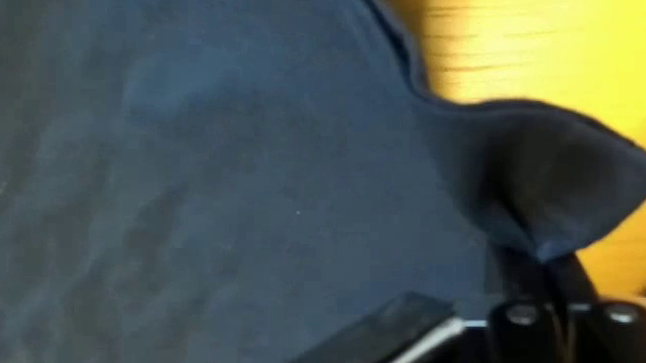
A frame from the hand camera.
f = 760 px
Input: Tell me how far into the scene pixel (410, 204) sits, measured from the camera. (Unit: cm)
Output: 27.6cm.
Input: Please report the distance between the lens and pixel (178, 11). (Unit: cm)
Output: 27.4cm.
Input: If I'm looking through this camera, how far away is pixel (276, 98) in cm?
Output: 27.6cm.
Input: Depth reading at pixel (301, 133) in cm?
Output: 27.9cm.
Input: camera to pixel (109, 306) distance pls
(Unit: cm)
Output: 31.3cm.
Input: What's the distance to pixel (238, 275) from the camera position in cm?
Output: 30.1cm.
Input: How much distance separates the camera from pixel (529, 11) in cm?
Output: 28.0cm.
